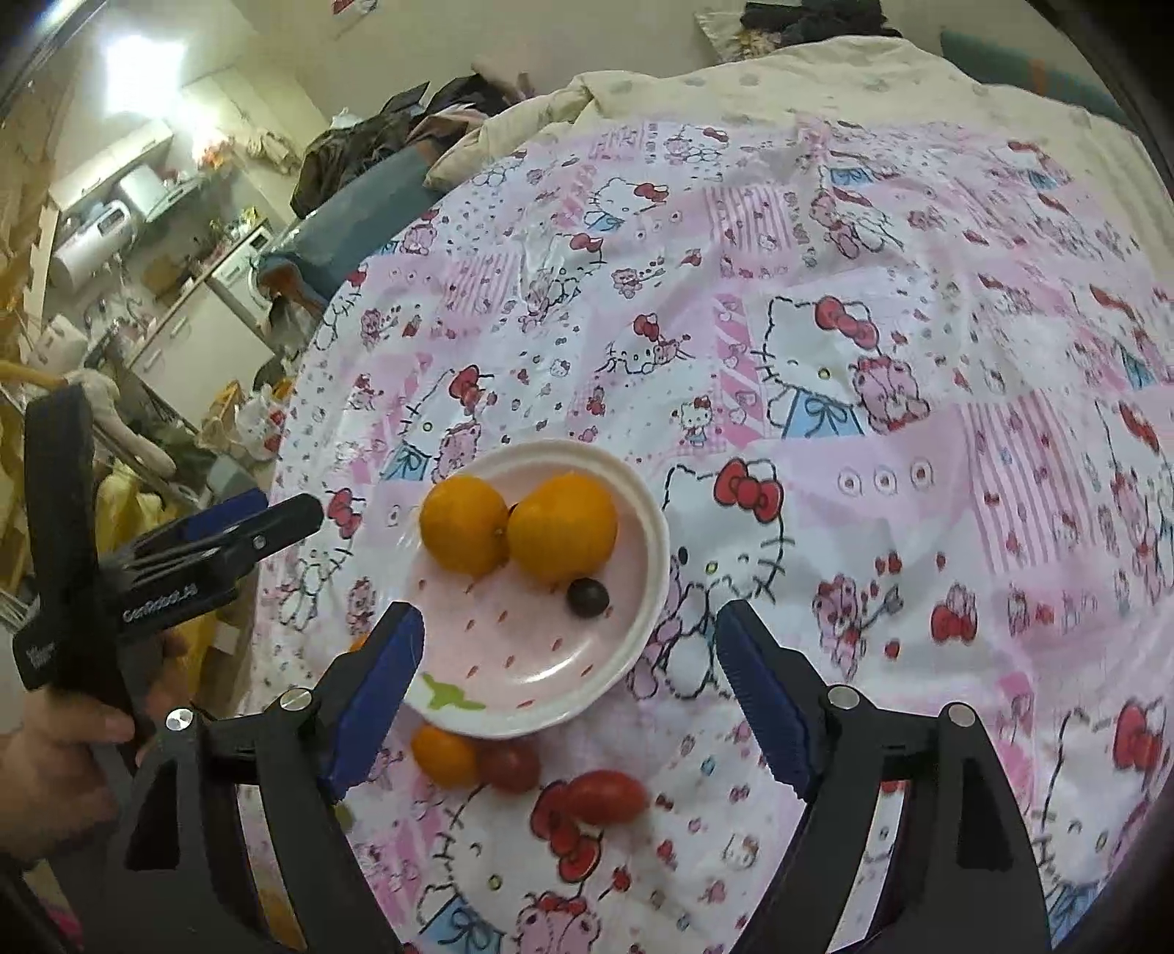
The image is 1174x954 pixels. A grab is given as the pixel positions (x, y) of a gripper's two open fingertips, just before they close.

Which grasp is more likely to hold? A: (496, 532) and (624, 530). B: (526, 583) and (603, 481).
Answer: B

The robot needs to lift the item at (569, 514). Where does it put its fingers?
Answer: [[522, 590], [621, 481]]

